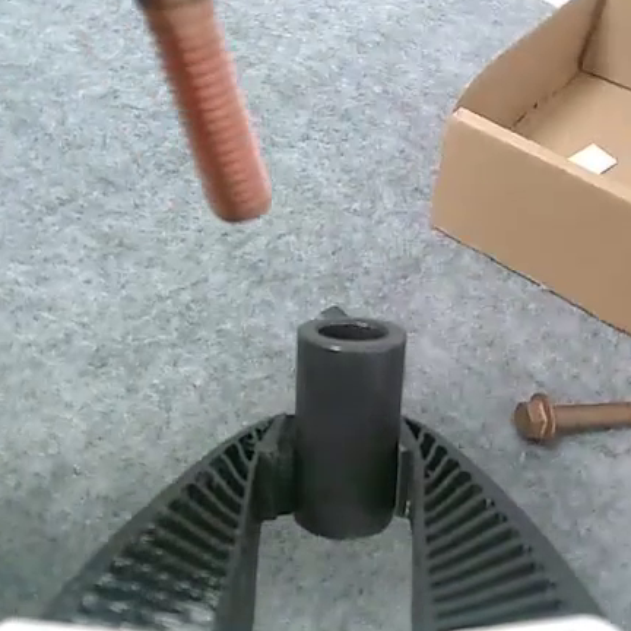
> To pick up the upright black cylindrical sleeve seen at (352, 393), how wide is it across?
about 0.8in
> How big is the upright black cylindrical sleeve seen at (352, 393) along its longest side?
about 1.6in
> How much distance separates the camera from the upright black cylindrical sleeve seen at (352, 393)?
about 4.5in
